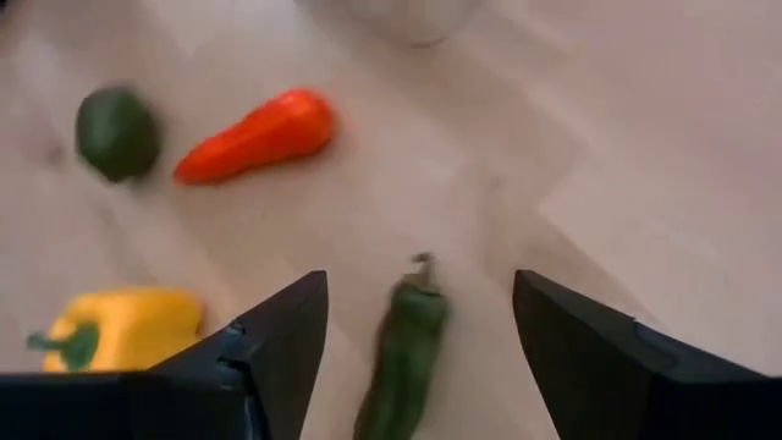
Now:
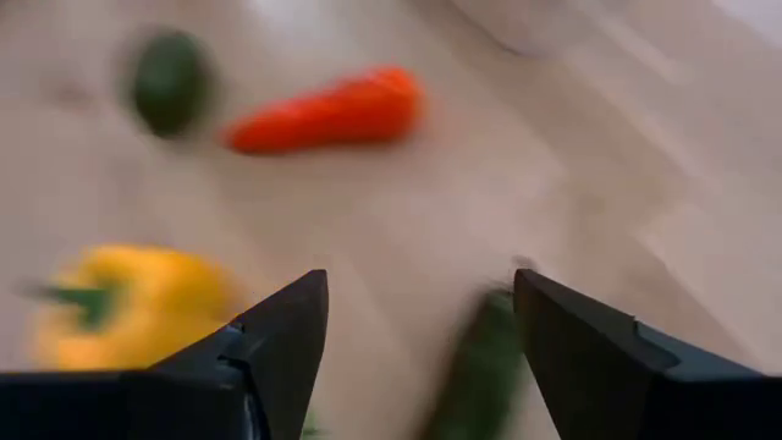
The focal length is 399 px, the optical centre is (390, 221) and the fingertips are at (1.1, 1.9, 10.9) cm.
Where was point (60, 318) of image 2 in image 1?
[54, 360]
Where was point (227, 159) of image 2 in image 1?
[180, 194]
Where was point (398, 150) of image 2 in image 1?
[321, 162]
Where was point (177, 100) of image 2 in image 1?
[123, 149]
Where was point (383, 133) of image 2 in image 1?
[304, 149]
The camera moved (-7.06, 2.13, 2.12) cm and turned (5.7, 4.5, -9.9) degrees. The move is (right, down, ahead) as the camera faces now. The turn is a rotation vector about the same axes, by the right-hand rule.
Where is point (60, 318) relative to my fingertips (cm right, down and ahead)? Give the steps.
Match in image 1: (54, 360)
Lens distortion: small
Corrected for the turn = (54, 360) rotated by (-5.7, -4.5, 9.9) degrees = (-42, 348)
Disparity in x = -42 - 60 = -102 px
Pixels from centre = -42 - 390 = -432 px
Depth = (focal length * move right - pixels from centre * move ahead) / disparity = (399 * (-7.06) - (-432) * 2.12) / (-102) = (-2816.94 - (-915.84)) / (-102) = -1901.1 / (-102) = 18.6 cm
Right of the camera ~ -15.6 cm
Down from the camera ~ 4.6 cm
Offset = (right, down, depth) - fingertips = (-15.6, 4.6, 18.6) - (1.1, 1.9, 10.9) = (-16.7, 2.7, 7.7) cm
Would the fingertips close on that exact spot? no
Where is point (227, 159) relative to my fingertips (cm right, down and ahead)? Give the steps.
Match in image 1: (180, 194)
Lens distortion: small
Corrected for the turn = (180, 194) rotated by (-5.7, -4.5, 9.9) degrees = (145, 193)
Disparity in x = 145 - 227 = -82 px
Pixels from centre = 145 - 390 = -245 px
Depth = (focal length * move right - pixels from centre * move ahead) / disparity = (399 * (-7.06) - (-245) * 2.12) / (-82) = (-2816.94 - (-519.4)) / (-82) = -2297.54 / (-82) = 28.0 cm
Right of the camera = (x - centre x) * depth / focal length = (227 - 390) * 28.0 / 399 = -11.4 cm
Down from the camera = (y - centre y) * depth / focal length = (159 - 221) * 28.0 / 399 = -4.4 cm
Offset = (right, down, depth) - fingertips = (-11.4, -4.4, 28.0) - (1.1, 1.9, 10.9) = (-12.5, -6.3, 17.1) cm
Would the fingertips close on that exact spot? no
